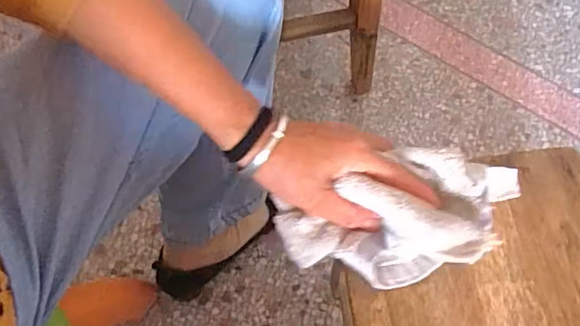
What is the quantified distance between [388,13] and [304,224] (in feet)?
2.058

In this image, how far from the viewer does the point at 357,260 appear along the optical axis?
379 millimetres

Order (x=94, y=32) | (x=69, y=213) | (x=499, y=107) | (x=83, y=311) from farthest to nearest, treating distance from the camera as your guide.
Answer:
1. (x=499, y=107)
2. (x=83, y=311)
3. (x=69, y=213)
4. (x=94, y=32)

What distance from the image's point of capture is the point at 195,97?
0.362 metres

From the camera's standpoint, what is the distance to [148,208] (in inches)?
31.41

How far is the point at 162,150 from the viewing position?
0.448 metres

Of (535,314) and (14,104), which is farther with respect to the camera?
(14,104)

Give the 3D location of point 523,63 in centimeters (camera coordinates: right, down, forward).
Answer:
(38.1, -16.2, 85.6)

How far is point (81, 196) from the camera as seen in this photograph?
1.328 ft

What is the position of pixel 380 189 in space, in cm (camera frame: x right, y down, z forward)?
(6.4, 1.9, 37.8)

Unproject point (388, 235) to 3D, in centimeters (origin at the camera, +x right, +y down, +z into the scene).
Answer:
(7.3, 5.3, 39.3)

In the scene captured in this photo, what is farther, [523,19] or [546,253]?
[523,19]

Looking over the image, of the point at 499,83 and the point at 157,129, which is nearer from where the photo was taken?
the point at 157,129

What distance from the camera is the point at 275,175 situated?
37.8 centimetres

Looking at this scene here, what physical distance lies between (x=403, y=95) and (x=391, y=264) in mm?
497

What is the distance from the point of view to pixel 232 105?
36.4 cm

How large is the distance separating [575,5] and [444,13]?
0.761ft

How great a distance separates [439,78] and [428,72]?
0.063 feet

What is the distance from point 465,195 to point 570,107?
53.5 centimetres

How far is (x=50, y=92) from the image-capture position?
0.415 meters

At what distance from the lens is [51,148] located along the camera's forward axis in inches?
15.95

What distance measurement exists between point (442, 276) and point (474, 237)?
1.58 inches

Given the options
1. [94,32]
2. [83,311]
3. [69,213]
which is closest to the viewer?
[94,32]
